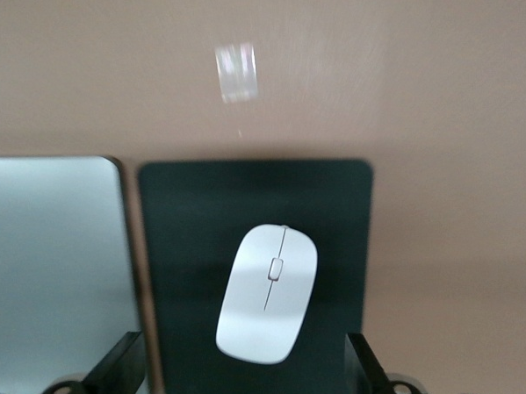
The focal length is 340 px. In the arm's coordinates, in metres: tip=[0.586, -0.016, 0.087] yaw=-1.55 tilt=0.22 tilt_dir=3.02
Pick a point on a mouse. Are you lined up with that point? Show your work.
Mouse: at (266, 292)
Where the gripper would land: (256, 264)
Gap right in the picture ≈ 0.008 m
Gap up in the picture ≈ -0.021 m
Picture right, in the arm's axes = (cos(yaw), sin(yaw)) = (cos(-1.55), sin(-1.55)) = (0.021, -1.000)
Picture up, in the arm's axes = (-sin(yaw), cos(yaw)) = (1.000, 0.021)
Move = gap right · picture right + gap up · picture up = 0.008 · (0.021, -1.000) + (-0.021) · (1.000, 0.021) = (-0.021, -0.008) m
New position = tip + move = (0.586, -0.016) + (-0.021, -0.008) = (0.565, -0.024) m
Distance to move = √((-0.021)² + (-0.008)²) = 0.022 m
Lined up (within 0.02 m)? 0.022 ≥ 0.02, so no
